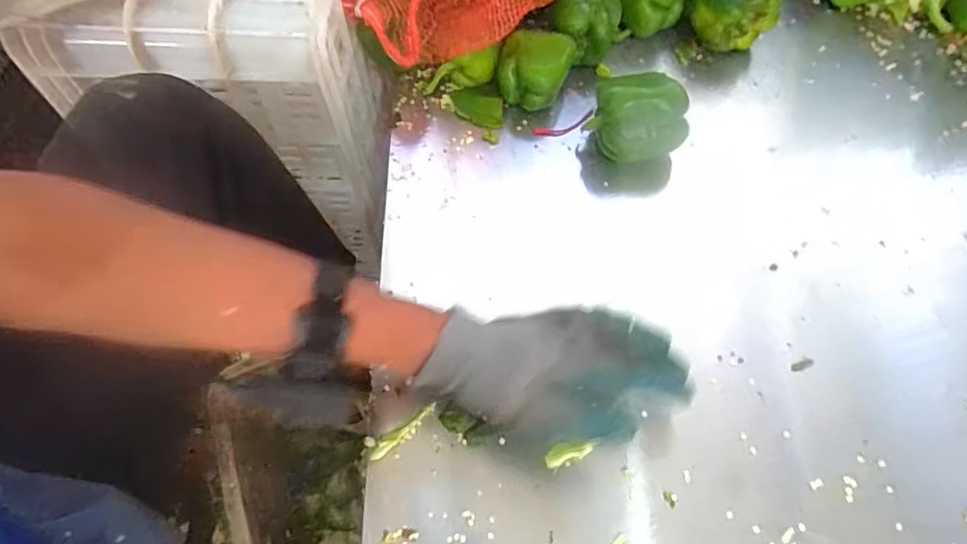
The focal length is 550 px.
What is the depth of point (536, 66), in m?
0.56
